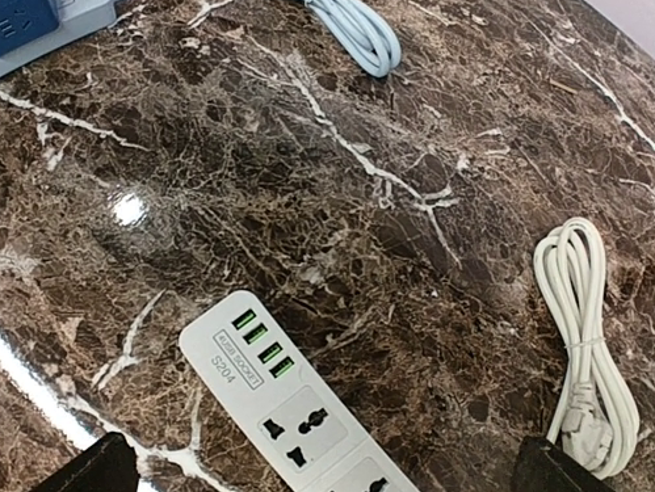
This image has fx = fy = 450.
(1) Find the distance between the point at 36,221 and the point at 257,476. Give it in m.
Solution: 0.212 m
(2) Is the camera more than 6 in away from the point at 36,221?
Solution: Yes
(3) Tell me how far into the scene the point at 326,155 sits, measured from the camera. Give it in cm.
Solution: 29.6 cm
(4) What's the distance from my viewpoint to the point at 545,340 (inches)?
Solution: 11.0 in
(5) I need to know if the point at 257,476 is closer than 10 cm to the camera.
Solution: No
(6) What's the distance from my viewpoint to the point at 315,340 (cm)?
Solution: 25.8 cm
